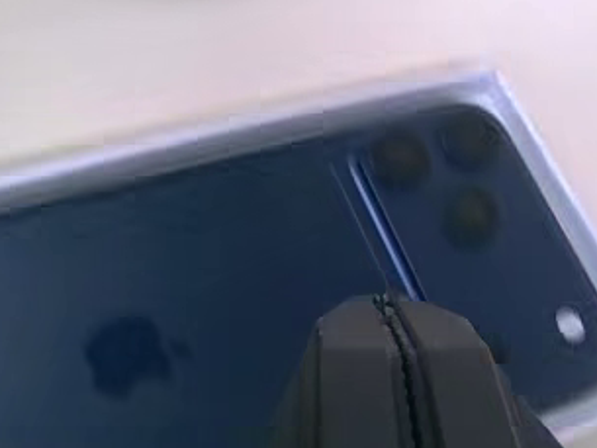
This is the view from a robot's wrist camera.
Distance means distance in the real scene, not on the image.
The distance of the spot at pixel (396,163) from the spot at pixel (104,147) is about 7 cm.
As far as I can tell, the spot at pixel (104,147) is 18 cm from the camera.
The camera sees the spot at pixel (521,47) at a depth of 22 cm.
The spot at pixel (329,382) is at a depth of 7 cm.
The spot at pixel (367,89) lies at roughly 20 cm from the camera.
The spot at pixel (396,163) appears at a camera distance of 18 cm.
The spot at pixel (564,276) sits 18 cm from the camera.
